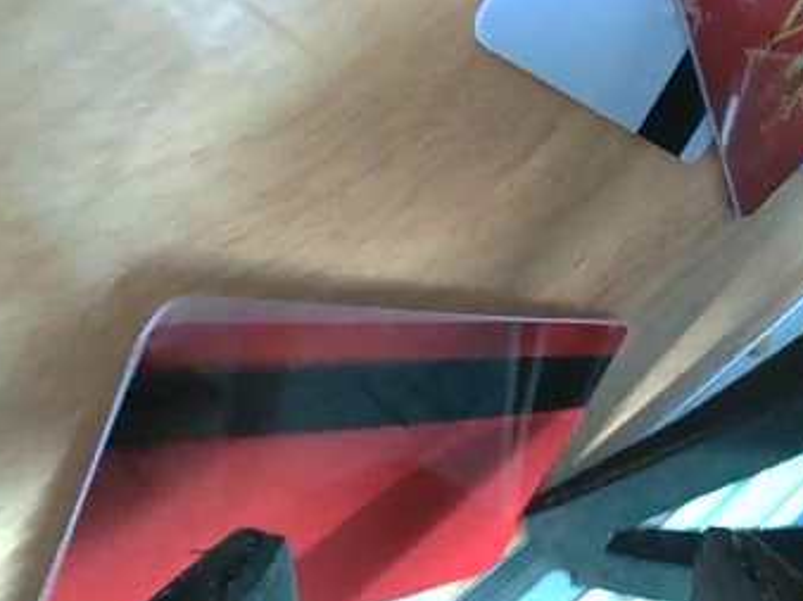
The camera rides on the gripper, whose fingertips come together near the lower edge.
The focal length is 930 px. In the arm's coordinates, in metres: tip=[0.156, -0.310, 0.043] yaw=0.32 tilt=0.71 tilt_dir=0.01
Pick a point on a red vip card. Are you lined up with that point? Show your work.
Red vip card: at (386, 438)
Spot straight below the gripper: (320, 390)
Gap right in the image: about 0.009 m
Gap up in the image: about -0.015 m
Image right, in the arm's axes = (cos(yaw), sin(yaw)) = (cos(0.32), sin(0.32)) = (0.949, 0.315)
Image up, in the arm's axes = (-sin(yaw), cos(yaw)) = (-0.315, 0.949)
Move = gap right * image right + gap up * image up = 0.009 * (0.949, 0.315) + (-0.015) * (-0.315, 0.949) = (0.013, -0.011) m
New position = tip + move = (0.156, -0.310) + (0.013, -0.011) = (0.169, -0.321) m
Length of the move = sqrt(0.013^2 + (-0.011)^2) = 0.017 m
Lined up (within 0.02 m)? 0.017 < 0.02, so yes
